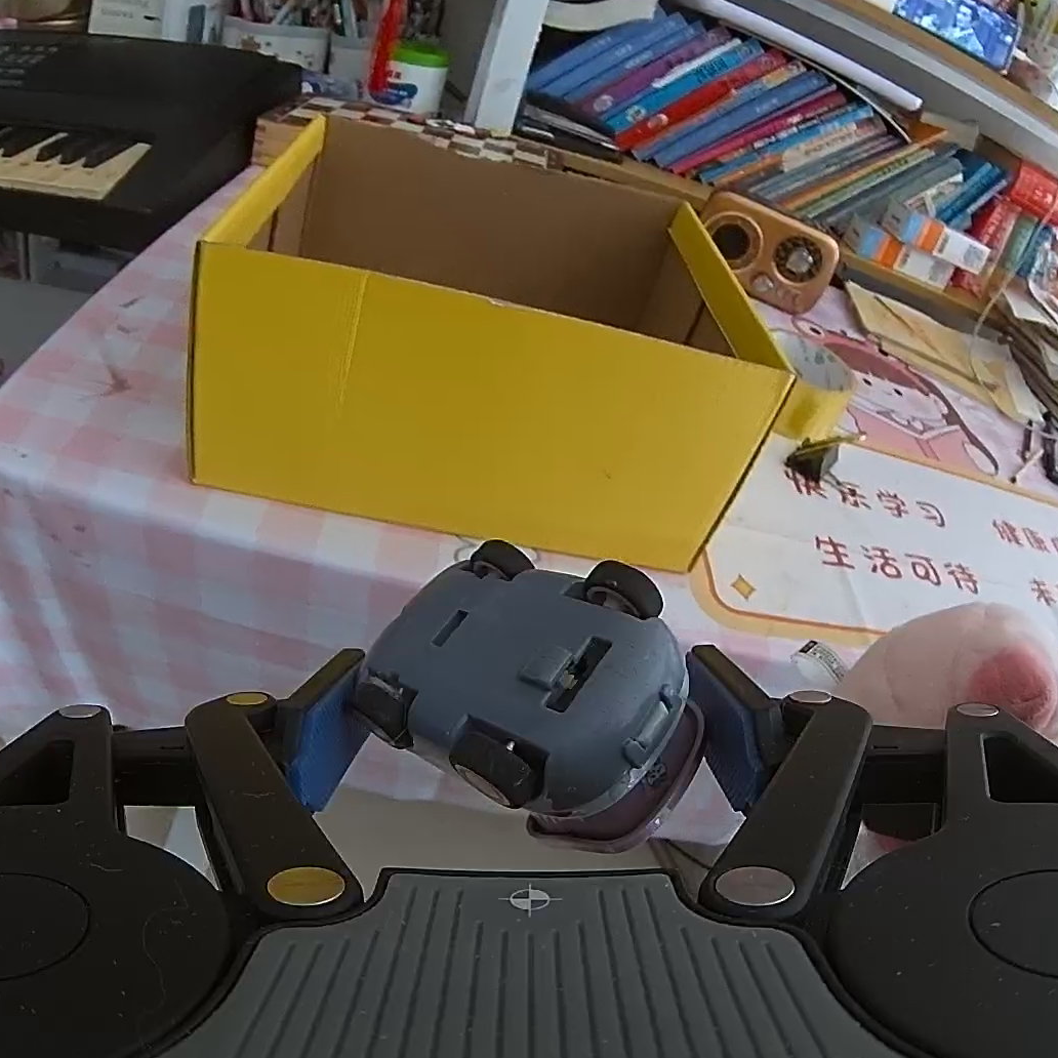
<question>What is the Euclidean distance between the pink plush at column 983, row 650 and the grey toy at column 533, row 683? Round it. Answer in a sentence.</question>
<answer>Going straight from the pink plush at column 983, row 650 to the grey toy at column 533, row 683 covers 5in.</answer>
<question>What gripper opening do I need for the grey toy at column 533, row 683? Round it. Answer in a sentence.</question>
<answer>The physical width of the grey toy at column 533, row 683 comes out to 2in.</answer>
